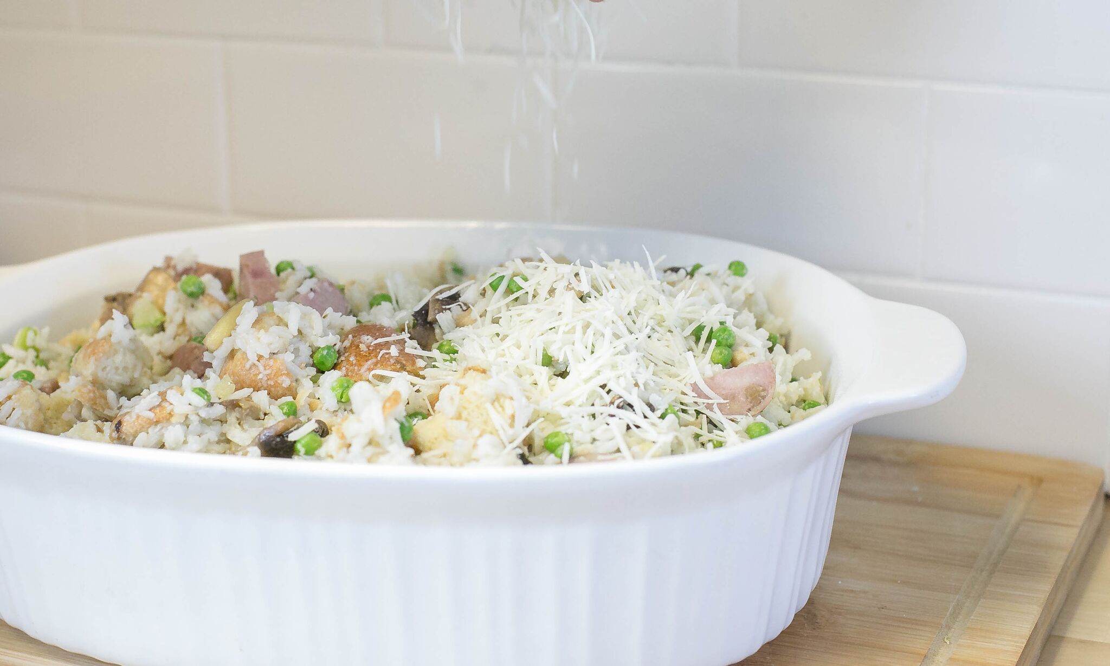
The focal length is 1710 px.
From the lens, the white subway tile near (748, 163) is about 27.2 inches away.
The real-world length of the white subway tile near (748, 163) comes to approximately 5.7 inches.
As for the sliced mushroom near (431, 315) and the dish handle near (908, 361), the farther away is the sliced mushroom.
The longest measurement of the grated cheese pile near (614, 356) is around 4.8 inches.
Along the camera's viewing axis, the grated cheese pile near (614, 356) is 21.5 inches out.
